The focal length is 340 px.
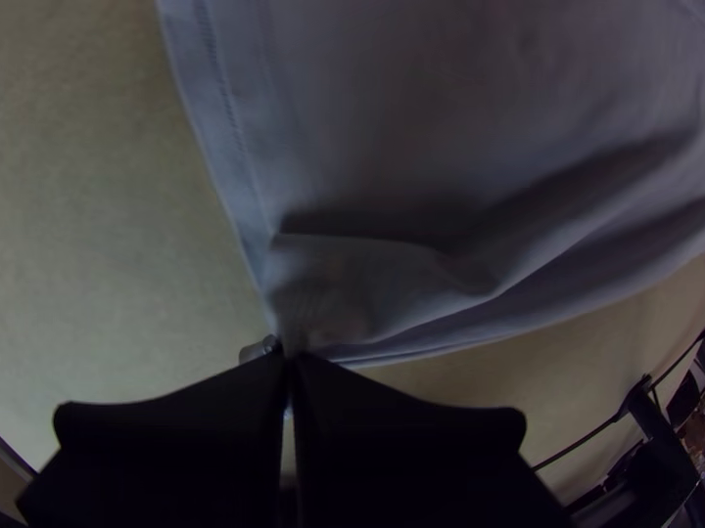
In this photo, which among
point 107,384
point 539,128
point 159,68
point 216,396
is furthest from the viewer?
point 107,384

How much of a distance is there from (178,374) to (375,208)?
0.115 meters

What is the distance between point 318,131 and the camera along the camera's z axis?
0.334 feet

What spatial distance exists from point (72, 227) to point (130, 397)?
9.5 cm

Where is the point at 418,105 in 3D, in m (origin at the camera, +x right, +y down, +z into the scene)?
(0.024, -0.052, 0.103)

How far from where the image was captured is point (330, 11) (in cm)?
8.3

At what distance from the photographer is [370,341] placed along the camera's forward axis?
13.4 cm

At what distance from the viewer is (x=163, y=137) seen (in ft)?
0.313

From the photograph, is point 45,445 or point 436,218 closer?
point 436,218

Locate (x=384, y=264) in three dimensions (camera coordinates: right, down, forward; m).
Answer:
(0.012, 0.000, 0.123)

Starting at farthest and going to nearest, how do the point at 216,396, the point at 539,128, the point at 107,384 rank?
the point at 107,384, the point at 539,128, the point at 216,396

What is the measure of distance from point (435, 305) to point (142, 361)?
13.2cm

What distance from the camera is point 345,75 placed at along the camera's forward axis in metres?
0.095

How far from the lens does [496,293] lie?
0.441 feet

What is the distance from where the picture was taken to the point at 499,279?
130 millimetres

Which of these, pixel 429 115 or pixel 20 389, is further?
pixel 20 389

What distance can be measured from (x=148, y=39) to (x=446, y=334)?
0.547ft

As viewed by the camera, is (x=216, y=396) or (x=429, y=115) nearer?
(x=216, y=396)

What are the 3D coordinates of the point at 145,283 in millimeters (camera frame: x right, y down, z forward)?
(-81, 8, 116)

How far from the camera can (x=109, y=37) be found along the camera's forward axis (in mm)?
75

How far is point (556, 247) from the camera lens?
130mm

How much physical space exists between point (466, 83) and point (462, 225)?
5.4 cm

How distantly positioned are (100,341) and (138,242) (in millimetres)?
60
